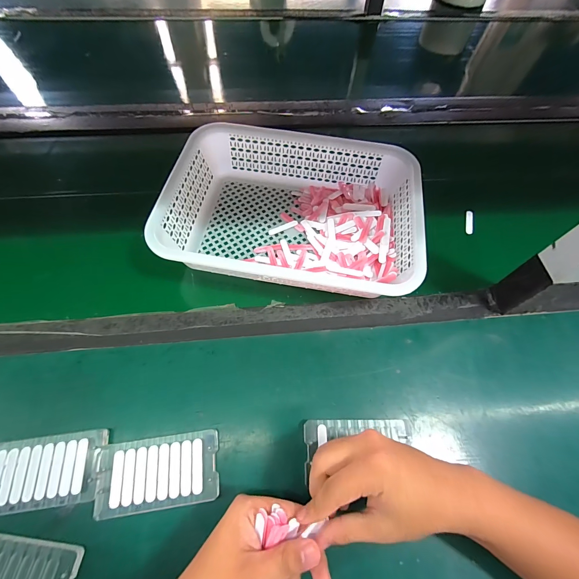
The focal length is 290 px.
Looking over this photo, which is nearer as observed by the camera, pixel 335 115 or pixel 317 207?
pixel 317 207

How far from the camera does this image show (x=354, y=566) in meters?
0.30

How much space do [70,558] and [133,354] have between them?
0.20 metres

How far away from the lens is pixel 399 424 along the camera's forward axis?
34.5 cm

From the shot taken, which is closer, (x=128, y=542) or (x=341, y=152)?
(x=128, y=542)

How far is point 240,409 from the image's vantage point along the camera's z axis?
0.35m

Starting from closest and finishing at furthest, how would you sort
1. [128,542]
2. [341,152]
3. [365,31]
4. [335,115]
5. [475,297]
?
[128,542] → [475,297] → [341,152] → [335,115] → [365,31]

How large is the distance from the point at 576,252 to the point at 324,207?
0.32m

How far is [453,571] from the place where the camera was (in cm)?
29.1

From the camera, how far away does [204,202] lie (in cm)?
49.5

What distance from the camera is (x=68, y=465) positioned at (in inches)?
12.29

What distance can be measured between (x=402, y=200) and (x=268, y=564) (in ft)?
1.50

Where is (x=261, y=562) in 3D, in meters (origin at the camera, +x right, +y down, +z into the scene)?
(-0.022, 0.217, 0.233)

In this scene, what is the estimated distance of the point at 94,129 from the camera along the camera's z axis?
0.63 meters

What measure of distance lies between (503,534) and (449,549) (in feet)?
0.29

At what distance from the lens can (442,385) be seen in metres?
0.37

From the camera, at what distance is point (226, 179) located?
0.53 m

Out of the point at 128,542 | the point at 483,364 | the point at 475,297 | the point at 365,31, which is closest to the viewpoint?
the point at 128,542

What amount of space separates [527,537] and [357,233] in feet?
1.21

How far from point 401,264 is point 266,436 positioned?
0.28m

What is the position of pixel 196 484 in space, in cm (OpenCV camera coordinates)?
(-9.8, 20.6, 30.9)

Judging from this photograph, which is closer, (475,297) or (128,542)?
(128,542)

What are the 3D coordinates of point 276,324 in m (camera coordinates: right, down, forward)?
(-0.018, 0.048, 0.405)
